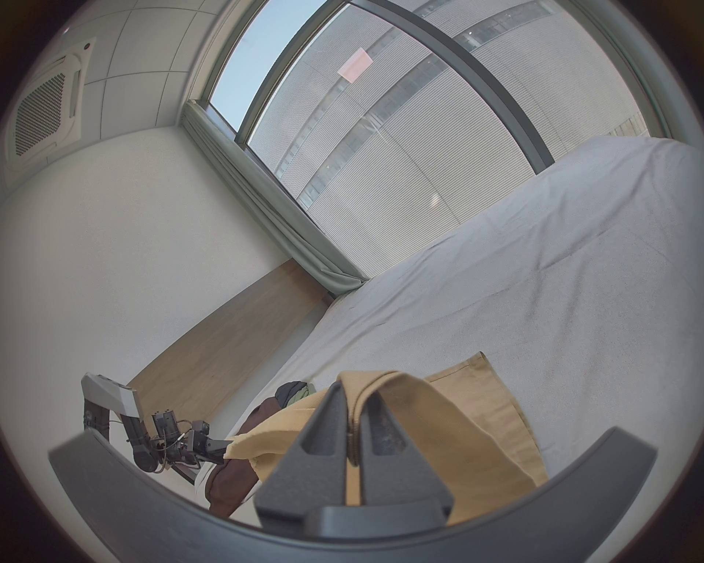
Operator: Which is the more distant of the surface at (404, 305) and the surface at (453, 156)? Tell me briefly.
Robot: The surface at (453, 156).
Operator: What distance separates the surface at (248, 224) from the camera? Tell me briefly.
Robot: Somewhere near 1.322m.
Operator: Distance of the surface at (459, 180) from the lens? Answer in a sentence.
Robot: The camera is 0.858m from the surface at (459, 180).
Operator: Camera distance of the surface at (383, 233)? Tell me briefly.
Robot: Roughly 1.197m from the viewpoint.
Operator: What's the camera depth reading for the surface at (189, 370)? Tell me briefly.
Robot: Depth: 0.697m.
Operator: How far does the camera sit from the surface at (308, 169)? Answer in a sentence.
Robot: It's 1.196m away.
